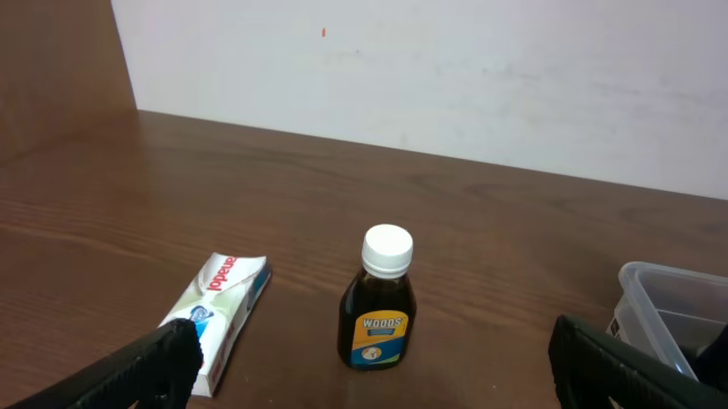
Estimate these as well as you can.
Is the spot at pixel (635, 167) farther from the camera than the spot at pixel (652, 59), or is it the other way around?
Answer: The spot at pixel (635, 167).
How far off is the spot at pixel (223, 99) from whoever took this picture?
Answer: 0.625 m.
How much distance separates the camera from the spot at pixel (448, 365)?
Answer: 0.278 m.
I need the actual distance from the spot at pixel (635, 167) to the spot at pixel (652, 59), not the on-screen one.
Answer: 0.157 m.
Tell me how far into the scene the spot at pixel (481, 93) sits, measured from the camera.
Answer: 0.543 m.
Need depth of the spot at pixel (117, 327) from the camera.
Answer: 0.280 m.
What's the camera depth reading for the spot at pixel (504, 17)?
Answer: 0.489 m.
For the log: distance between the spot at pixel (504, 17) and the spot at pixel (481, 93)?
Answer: 0.103 m.
